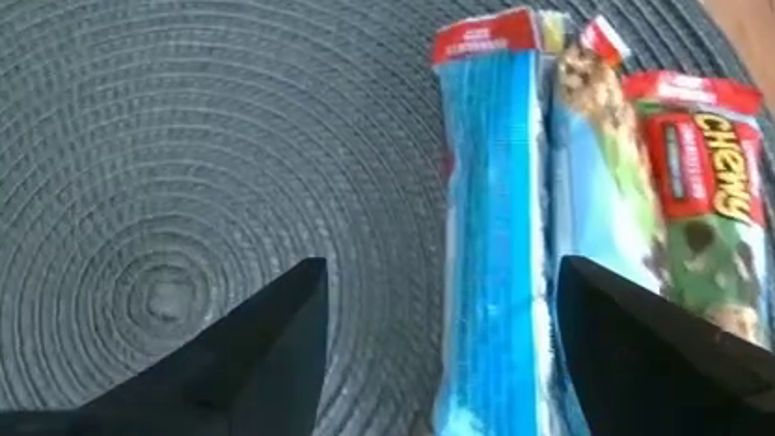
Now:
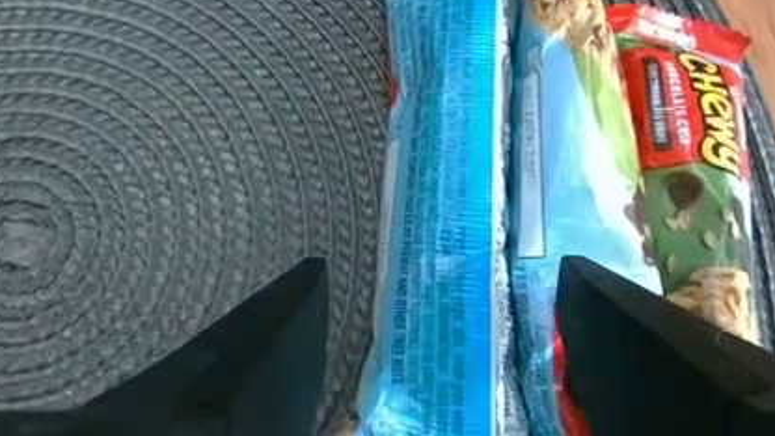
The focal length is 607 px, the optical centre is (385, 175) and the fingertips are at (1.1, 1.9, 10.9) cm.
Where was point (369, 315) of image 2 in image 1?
[439, 348]
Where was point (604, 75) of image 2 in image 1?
[622, 148]
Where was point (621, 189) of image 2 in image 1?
[640, 242]
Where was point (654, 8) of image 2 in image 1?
[675, 70]
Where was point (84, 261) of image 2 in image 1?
[218, 311]
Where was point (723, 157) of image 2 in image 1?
[733, 207]
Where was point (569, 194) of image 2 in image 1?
[595, 249]
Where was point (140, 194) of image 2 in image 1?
[255, 256]
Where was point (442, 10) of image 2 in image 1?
[486, 95]
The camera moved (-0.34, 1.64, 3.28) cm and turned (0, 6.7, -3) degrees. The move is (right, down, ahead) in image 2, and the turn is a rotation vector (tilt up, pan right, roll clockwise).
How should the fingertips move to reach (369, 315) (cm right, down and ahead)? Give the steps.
In image 1: (439, 348)
Lens distortion: small
Corrected for the turn = (439, 348) rotated by (0, -6.7, 3) degrees = (359, 348)
Disparity in y = 348 - 315 = 33 px
Pixels from centre = 348 - 175 = 173 px
Depth = (focal length * move down - pixels from centre * move ahead) / disparity = (607 * 1.64 - 173 * 3.28) / 33 = (995.48 - 567.44) / 33 = 428.04 / 33 = 13.0 cm
Right of the camera = (x - centre x) * depth / focal length = (369 - 385) * 13.0 / 607 = -0.3 cm
Down from the camera = (y - centre y) * depth / focal length = (315 - 175) * 13.0 / 607 = 3.0 cm
From the fingertips = (right, down, depth) - fingertips = (-0.3, 3.0, 13.0) - (1.1, 1.9, 10.9) = (-1.4, 1.1, 2.1) cm
Is that point where the fingertips would close? no
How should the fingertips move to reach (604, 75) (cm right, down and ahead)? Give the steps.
In image 1: (622, 148)
Lens distortion: small
Corrected for the turn = (622, 148) rotated by (0, -6.7, 3) degrees = (544, 159)
Disparity in y = 159 - 75 = 84 px
Pixels from centre = 159 - 175 = -16 px
Depth = (focal length * move down - pixels from centre * move ahead) / disparity = (607 * 1.64 - (-16) * 3.28) / 84 = (995.48 - (-52.48)) / 84 = 1047.96 / 84 = 12.5 cm
Right of the camera = (x - centre x) * depth / focal length = (604 - 385) * 12.5 / 607 = 4.5 cm
Down from the camera = (y - centre y) * depth / focal length = (75 - 175) * 12.5 / 607 = -2.1 cm
From the fingertips = (right, down, depth) - fingertips = (4.5, -2.1, 12.5) - (1.1, 1.9, 10.9) = (3.4, -4.0, 1.6) cm
Is that point where the fingertips would close? no
